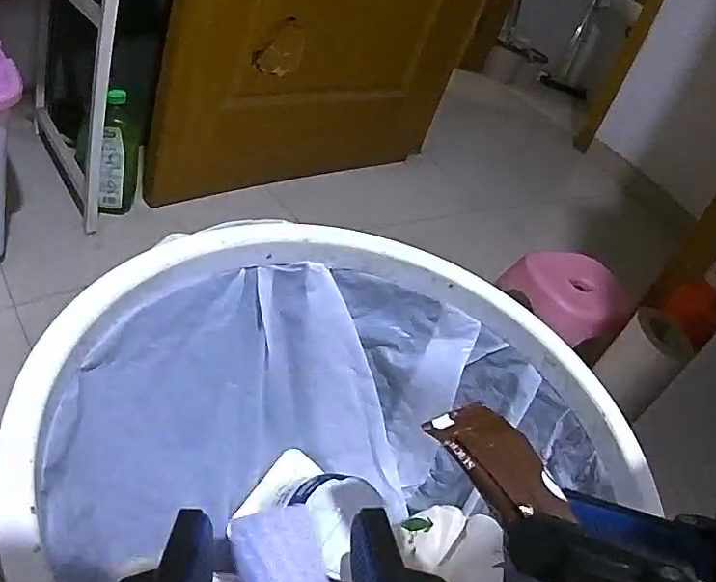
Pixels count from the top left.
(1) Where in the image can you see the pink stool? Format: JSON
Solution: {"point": [564, 290]}
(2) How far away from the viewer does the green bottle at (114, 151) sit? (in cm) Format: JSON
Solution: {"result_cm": 98.5}
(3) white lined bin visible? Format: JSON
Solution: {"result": true}
